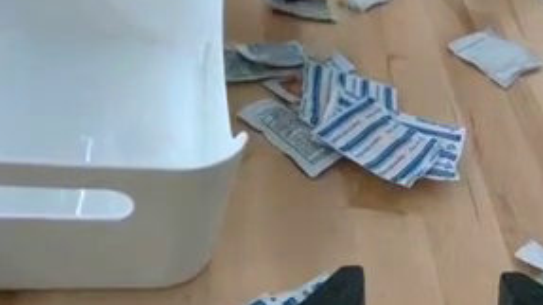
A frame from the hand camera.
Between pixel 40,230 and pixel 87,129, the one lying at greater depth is pixel 87,129.
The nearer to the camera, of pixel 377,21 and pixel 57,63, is pixel 57,63.
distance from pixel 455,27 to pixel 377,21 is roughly 7.0 centimeters
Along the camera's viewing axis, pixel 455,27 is 49.4 centimeters out.
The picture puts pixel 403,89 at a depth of 41.7 centimeters.
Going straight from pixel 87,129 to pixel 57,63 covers 5.4 centimeters.
